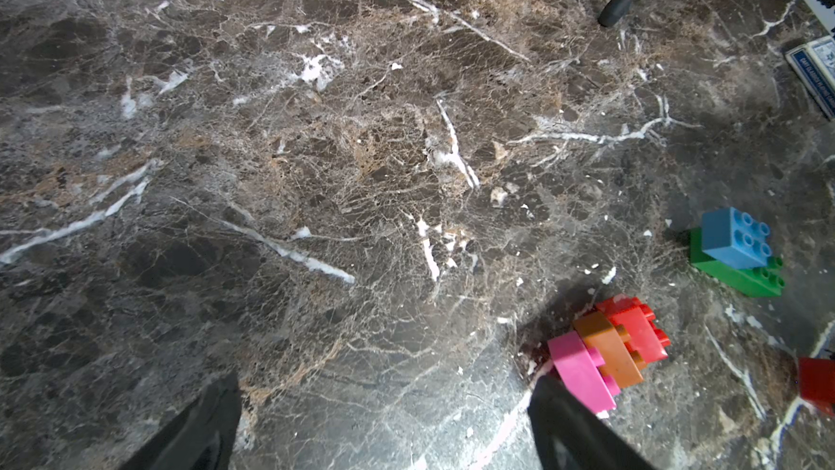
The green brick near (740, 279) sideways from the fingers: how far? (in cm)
28.9 centimetres right to line up with the green brick near (740, 279).

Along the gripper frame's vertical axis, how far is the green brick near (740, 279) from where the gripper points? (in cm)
The up/down offset of the green brick near (740, 279) from the tool axis, in the gripper's own frame, is 7.4 centimetres down.

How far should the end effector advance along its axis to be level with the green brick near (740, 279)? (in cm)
14.2 centimetres or so.

